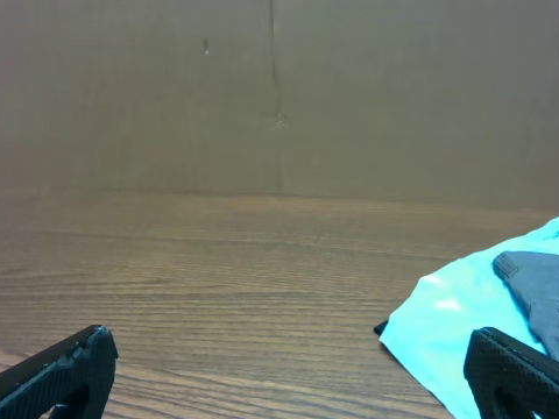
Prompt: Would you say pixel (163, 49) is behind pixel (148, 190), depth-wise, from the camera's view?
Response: nope

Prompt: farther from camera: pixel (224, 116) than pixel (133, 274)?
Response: yep

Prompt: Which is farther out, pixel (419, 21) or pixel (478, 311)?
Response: pixel (419, 21)

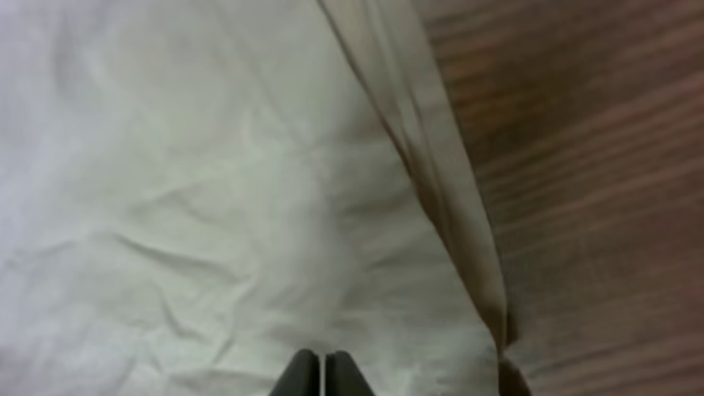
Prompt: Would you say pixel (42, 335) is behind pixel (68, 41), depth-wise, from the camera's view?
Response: yep

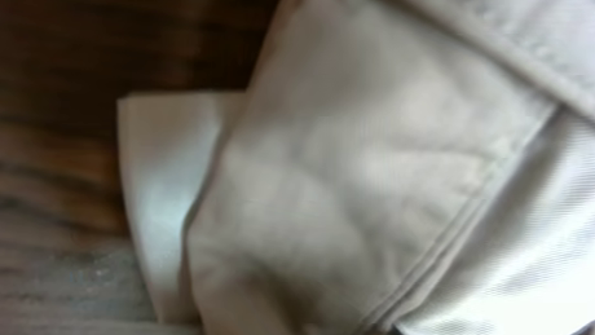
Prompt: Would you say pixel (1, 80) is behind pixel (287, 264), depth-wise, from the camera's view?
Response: nope

